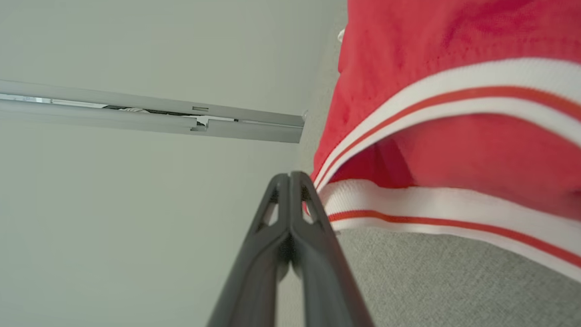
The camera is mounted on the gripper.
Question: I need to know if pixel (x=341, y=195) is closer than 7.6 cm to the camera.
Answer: no

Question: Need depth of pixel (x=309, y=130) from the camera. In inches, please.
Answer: Maybe 17.2 in.

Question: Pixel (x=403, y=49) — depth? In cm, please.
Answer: 13.0 cm or so.

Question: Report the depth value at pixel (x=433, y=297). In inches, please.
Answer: Maybe 8.1 in.

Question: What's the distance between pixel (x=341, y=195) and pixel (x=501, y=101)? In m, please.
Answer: Approximately 0.079 m.

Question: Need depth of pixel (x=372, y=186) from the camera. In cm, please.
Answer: 16.1 cm from the camera.

